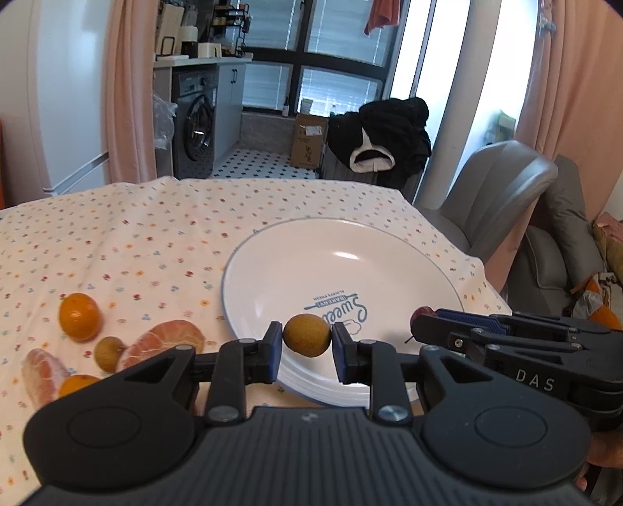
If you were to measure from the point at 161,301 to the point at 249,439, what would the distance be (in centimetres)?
21.3

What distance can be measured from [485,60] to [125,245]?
4.214ft

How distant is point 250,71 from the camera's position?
2.228 meters

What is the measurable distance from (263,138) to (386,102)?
1730mm

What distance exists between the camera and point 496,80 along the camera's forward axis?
0.824 metres

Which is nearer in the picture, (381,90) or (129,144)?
(129,144)

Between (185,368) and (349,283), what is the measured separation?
0.214 metres

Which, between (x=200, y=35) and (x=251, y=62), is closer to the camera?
(x=200, y=35)

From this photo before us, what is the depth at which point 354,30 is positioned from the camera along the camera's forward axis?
1911mm

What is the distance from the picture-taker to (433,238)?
1.275ft

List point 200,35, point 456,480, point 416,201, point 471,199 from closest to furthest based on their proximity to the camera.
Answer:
point 456,480
point 471,199
point 416,201
point 200,35

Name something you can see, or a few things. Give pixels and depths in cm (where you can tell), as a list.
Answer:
- small brown round fruit (307, 336): 13.8 cm
- grey chair (495, 195): 88.2 cm
- kumquat (79, 317): 16.7 cm
- large white plate (312, 265): 28.1 cm
- flowered tablecloth (136, 241): 28.2 cm
- red fruit (423, 311)

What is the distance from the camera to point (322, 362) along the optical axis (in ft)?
0.681

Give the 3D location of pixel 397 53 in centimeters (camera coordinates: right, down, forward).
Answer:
(74.4, -173.0, 188.8)

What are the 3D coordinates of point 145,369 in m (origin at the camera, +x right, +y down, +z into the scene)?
(-0.051, 0.034, 0.075)

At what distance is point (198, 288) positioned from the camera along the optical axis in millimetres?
250

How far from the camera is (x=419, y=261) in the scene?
0.280m

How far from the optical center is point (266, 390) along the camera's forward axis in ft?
0.612
